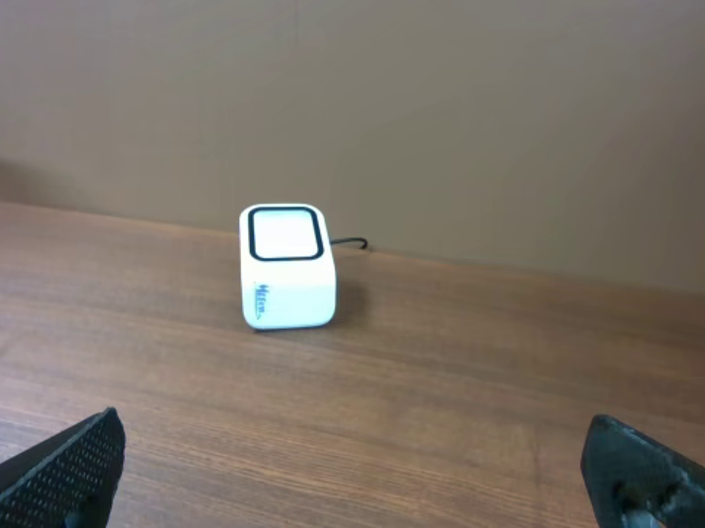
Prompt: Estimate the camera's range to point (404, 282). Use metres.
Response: Maybe 0.565 metres.

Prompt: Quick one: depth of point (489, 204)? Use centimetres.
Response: It's about 58.9 centimetres away.

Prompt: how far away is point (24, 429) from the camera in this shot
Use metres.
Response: The depth is 0.332 metres.

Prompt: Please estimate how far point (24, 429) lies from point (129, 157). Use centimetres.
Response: They're about 43.6 centimetres apart.

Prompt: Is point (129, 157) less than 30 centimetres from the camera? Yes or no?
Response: No

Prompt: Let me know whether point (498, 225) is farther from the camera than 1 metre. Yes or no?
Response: No

